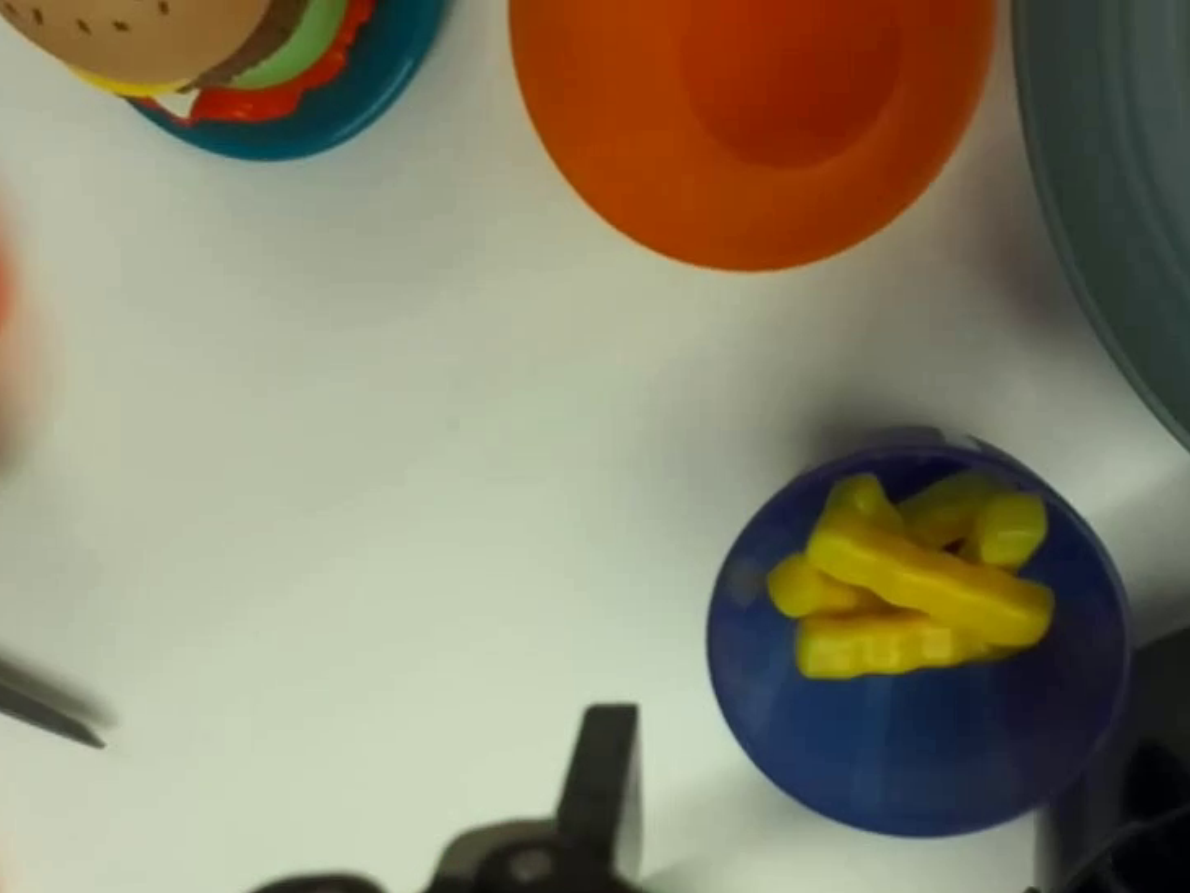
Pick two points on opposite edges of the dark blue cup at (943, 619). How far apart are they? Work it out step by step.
True size ≈ 8.3 cm
Edges: (777, 786), (1064, 499)
Size in pixels = √((1064 − 777)² + (786 − 499)²) = 406 px
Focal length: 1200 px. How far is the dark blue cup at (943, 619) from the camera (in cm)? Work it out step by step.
Distance = focal length × true size / size in pixels = 1200 × 8.3 / 406 = 24.5 cm
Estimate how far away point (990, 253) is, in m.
0.27
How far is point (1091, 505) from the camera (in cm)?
28.7
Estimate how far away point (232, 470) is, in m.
0.31
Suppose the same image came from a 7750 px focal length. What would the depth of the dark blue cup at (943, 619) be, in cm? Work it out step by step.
Distance = focal length × true size / size in pixels = 7750 × 8.3 / 406 = 158.4 cm
